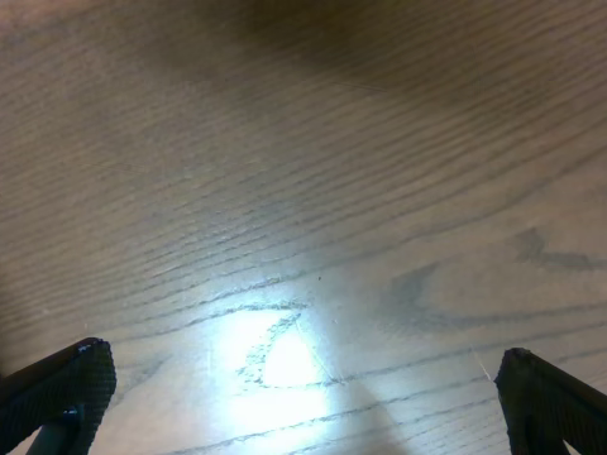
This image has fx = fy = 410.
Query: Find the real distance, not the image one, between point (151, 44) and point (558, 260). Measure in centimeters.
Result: 23.9 cm.
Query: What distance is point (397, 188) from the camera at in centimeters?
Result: 21.3 cm.
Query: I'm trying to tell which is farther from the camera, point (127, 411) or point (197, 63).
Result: Point (127, 411).
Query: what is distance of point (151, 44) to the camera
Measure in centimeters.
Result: 19.8 cm.
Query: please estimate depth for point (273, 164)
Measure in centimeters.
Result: 21.0 cm.
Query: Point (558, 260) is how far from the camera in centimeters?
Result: 22.2 cm.
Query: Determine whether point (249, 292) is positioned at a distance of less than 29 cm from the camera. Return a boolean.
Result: True
